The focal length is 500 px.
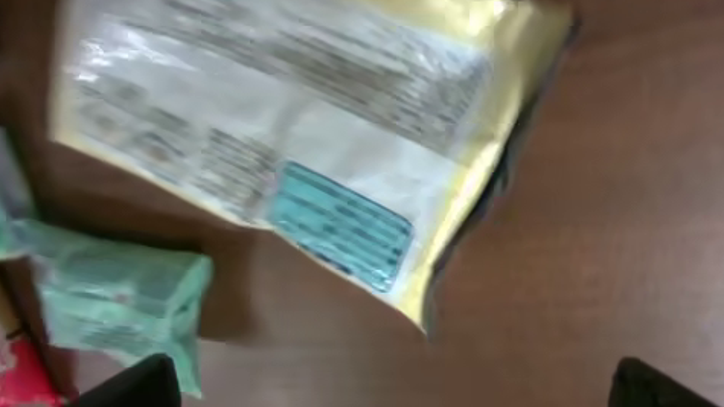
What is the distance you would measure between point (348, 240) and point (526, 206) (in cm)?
7.7

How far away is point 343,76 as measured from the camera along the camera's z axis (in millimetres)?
191

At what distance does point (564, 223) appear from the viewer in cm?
20.4

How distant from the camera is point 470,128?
17.4cm

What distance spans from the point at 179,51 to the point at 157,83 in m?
0.018

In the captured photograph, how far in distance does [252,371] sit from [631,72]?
0.819ft

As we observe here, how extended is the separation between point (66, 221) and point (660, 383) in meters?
0.325

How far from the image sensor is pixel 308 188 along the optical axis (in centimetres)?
20.6

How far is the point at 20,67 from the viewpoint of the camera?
28.4 cm

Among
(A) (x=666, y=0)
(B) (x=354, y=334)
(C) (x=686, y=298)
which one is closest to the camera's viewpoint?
(A) (x=666, y=0)

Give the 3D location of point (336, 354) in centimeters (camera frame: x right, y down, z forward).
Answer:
(-1.4, 8.1, 26.8)

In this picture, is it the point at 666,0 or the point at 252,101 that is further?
the point at 252,101

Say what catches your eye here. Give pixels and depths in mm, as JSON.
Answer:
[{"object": "pouch", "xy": [297, 98], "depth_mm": 201}]

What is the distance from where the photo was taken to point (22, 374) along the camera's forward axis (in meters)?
0.335

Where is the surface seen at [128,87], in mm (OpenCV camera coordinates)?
(-104, -52, 227)

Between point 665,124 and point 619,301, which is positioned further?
point 619,301

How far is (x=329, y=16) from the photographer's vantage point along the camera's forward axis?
0.188m

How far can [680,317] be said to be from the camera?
0.199 meters
